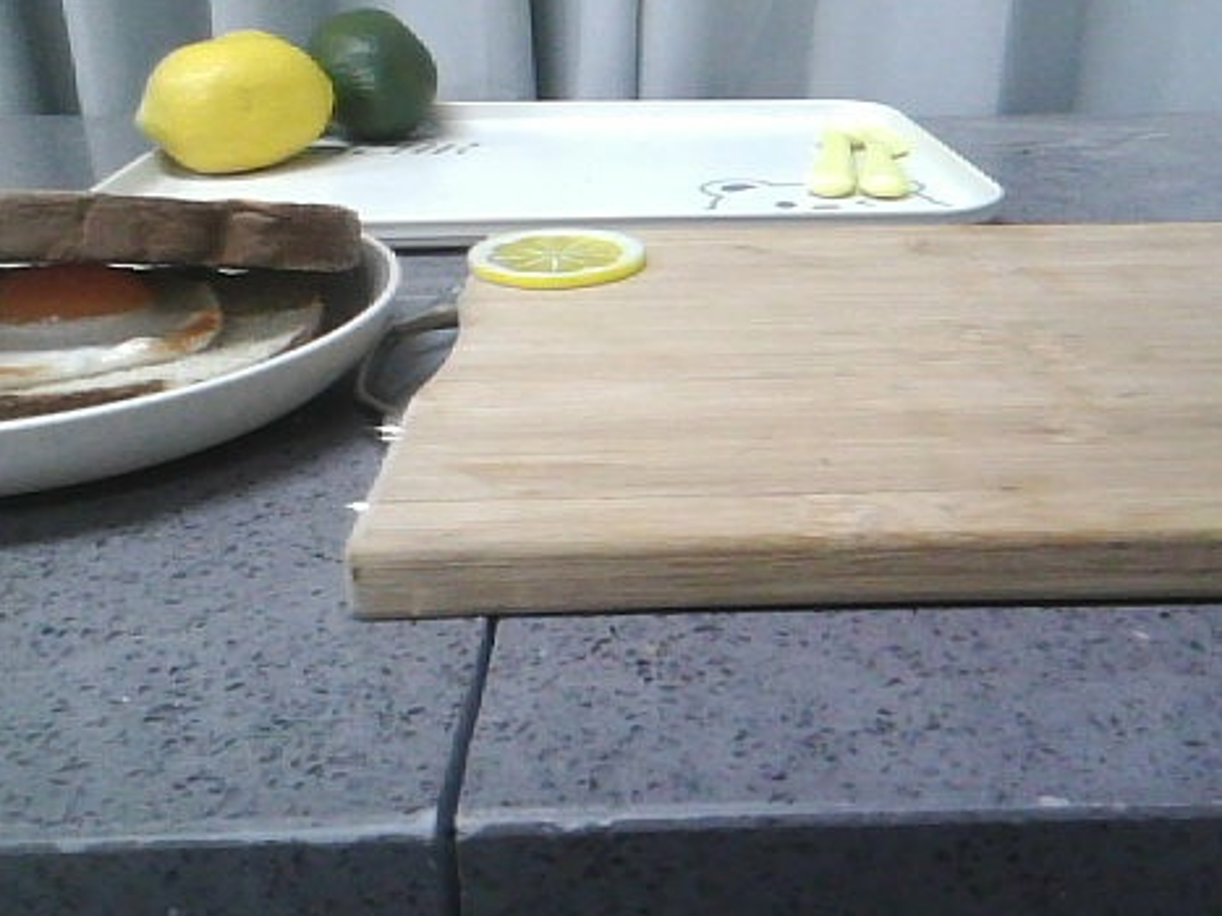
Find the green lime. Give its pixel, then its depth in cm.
(385, 77), 65.2 cm
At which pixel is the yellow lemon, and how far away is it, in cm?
(226, 103), 58.5 cm
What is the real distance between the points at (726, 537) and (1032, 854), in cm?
8.4
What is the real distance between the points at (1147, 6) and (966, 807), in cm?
75.2
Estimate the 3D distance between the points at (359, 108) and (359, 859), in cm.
52.2
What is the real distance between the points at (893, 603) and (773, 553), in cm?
2.7
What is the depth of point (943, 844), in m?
0.210
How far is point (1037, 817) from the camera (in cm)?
20.9
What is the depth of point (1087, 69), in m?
0.870
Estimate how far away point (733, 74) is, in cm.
81.6
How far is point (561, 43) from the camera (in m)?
0.801
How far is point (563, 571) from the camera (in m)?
0.255
